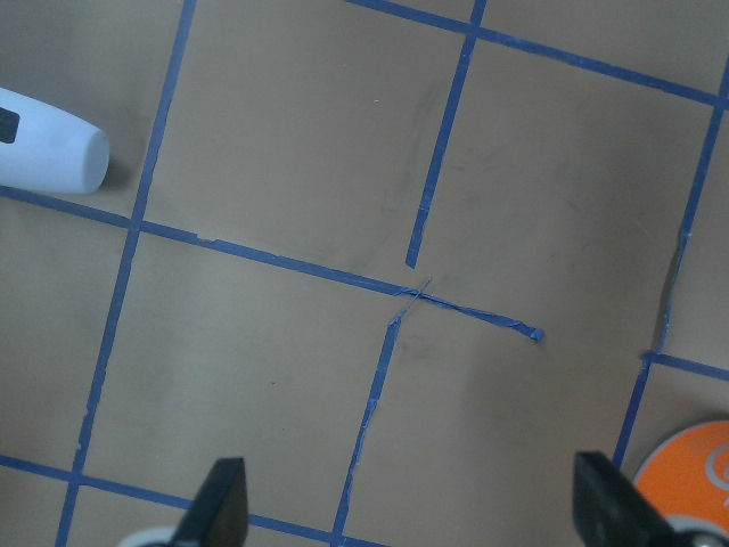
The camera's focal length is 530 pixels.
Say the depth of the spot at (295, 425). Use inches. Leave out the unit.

18.8

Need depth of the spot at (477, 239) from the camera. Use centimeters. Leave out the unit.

47.5

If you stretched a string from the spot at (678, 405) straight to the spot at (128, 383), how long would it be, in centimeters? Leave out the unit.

50.3

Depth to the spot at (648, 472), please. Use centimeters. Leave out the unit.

47.8

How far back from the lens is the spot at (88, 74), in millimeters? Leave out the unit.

455

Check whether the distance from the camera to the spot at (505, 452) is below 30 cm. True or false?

False.

